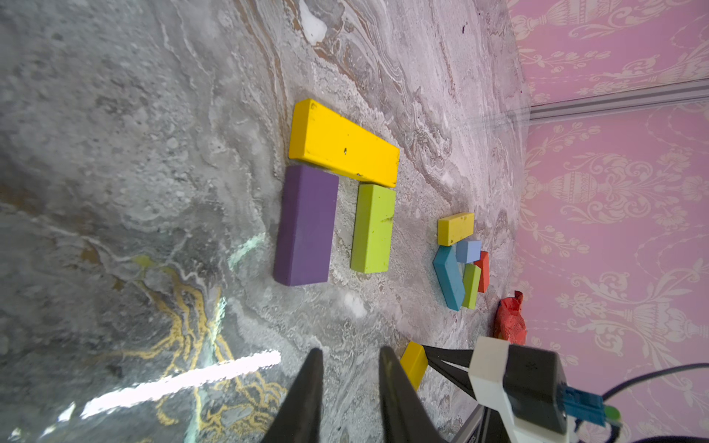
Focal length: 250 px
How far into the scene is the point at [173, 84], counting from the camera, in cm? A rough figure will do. 10 cm
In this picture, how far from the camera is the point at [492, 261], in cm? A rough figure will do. 50 cm
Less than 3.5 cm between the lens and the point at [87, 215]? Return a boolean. False
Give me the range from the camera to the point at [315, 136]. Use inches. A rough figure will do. 5 in
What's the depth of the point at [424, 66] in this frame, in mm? 245 mm
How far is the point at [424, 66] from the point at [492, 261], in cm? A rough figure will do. 40 cm
